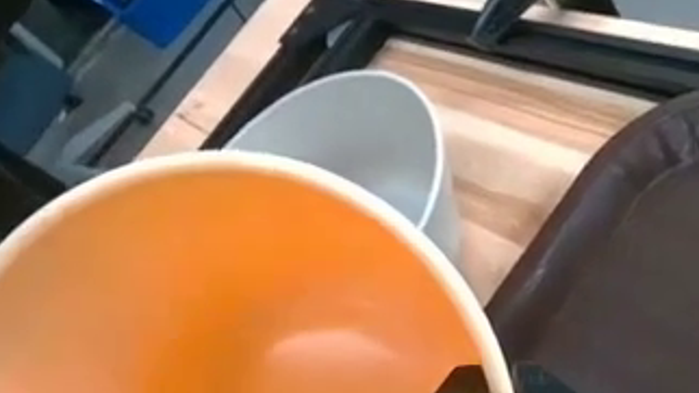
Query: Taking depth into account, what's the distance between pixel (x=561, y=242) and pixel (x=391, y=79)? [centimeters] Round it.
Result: 12 cm
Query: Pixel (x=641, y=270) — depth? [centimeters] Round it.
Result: 29 cm
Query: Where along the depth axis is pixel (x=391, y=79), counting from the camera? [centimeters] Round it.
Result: 36 cm
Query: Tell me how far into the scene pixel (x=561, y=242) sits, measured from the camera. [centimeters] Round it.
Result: 30 cm
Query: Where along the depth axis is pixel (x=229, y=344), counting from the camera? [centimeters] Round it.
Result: 15 cm
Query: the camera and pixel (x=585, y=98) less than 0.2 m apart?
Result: No
